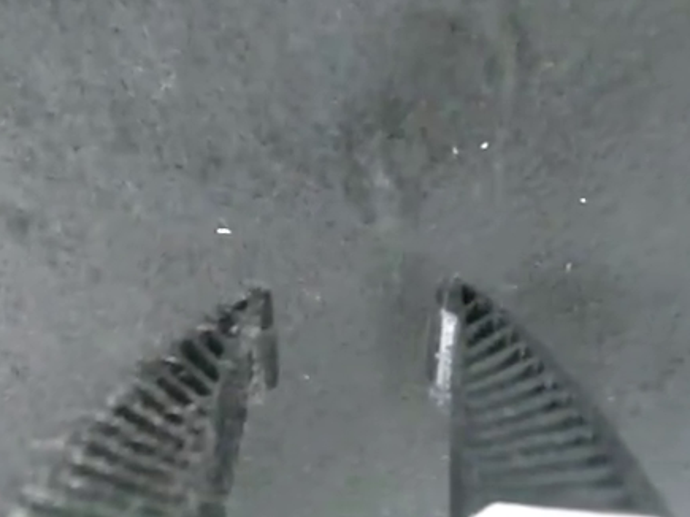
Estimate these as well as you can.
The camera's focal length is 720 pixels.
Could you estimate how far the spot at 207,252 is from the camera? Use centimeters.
15.0
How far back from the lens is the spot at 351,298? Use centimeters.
15.7
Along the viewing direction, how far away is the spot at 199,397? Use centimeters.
10.3
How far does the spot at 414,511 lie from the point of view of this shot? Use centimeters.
18.7
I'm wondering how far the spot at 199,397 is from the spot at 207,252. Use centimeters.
5.2
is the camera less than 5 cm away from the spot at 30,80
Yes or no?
no
